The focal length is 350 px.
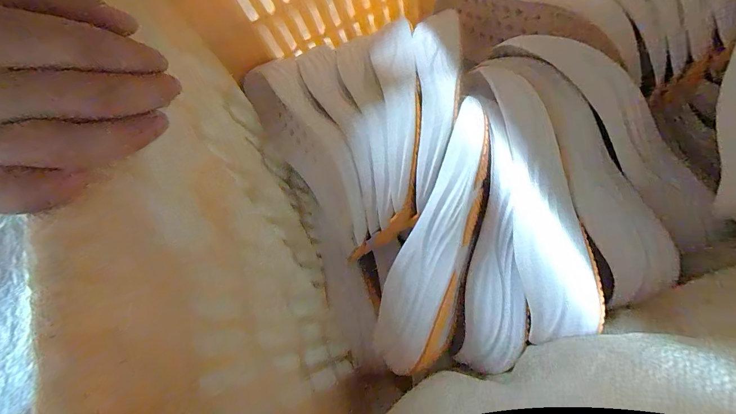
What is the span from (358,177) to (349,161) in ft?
0.062

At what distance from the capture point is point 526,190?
0.908ft

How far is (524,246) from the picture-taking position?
273mm

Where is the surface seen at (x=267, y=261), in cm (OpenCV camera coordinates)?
(-7.7, 4.2, 26.9)

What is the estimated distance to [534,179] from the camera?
0.898ft

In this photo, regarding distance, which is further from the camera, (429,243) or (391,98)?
(391,98)

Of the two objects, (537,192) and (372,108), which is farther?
(372,108)

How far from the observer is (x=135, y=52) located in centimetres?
16.2

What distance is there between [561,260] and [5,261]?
707 mm

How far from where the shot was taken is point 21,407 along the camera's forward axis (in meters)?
0.512

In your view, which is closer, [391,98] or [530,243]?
[530,243]

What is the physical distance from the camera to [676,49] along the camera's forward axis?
29.3 cm

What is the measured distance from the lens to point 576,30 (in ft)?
1.071

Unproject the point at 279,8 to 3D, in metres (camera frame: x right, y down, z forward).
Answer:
(-0.094, -0.213, 0.375)

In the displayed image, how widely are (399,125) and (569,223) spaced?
160 millimetres

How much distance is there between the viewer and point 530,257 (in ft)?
0.883

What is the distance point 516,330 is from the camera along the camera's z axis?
289 mm

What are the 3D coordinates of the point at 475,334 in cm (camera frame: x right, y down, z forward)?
(9.1, 10.8, 29.8)

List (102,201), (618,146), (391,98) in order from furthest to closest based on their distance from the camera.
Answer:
1. (391,98)
2. (618,146)
3. (102,201)

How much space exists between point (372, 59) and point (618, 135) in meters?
0.243

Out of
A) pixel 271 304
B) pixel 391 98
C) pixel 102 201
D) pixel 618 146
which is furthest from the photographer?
pixel 391 98

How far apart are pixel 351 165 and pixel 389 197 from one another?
0.162 ft

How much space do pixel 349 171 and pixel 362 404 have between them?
23.0 cm
